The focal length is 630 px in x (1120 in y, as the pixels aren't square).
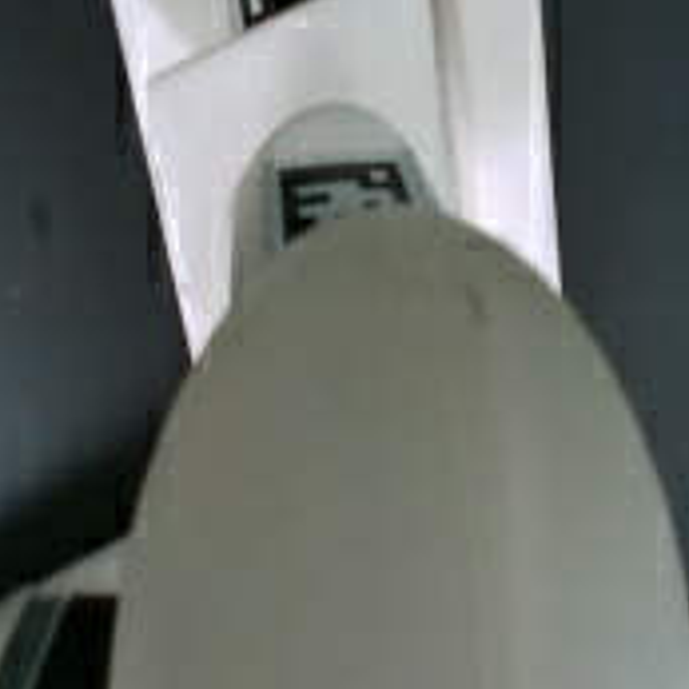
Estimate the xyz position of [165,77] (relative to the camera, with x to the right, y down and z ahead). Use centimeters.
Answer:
(-3.6, -3.0, 12.5)

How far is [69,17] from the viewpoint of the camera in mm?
174

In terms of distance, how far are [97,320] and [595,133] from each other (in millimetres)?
162

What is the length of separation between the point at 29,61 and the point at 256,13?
64 mm

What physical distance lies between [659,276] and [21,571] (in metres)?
0.222

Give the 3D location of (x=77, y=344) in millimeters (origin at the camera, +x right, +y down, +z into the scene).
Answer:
(-82, 0, 194)

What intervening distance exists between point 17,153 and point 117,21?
0.036m

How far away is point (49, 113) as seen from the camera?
17.8cm

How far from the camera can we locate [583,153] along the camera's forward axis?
205 mm

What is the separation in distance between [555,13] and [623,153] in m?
0.037

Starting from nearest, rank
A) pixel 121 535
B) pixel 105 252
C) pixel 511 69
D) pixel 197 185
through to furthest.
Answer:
pixel 197 185 → pixel 511 69 → pixel 105 252 → pixel 121 535

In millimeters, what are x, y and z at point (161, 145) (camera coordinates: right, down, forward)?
(-37, -22, 126)

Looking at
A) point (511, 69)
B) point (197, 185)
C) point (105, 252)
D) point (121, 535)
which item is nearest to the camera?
point (197, 185)

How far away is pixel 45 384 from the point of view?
0.195 m

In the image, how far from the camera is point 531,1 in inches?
6.31

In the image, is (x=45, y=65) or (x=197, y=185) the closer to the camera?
(x=197, y=185)

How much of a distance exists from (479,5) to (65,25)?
0.370 ft

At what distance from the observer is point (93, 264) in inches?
7.46

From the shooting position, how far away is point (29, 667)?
8.4 cm

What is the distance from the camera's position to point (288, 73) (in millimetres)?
125

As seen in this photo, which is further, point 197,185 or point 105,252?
point 105,252

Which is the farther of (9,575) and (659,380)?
(659,380)

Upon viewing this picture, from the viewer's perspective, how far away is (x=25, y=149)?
0.589 ft
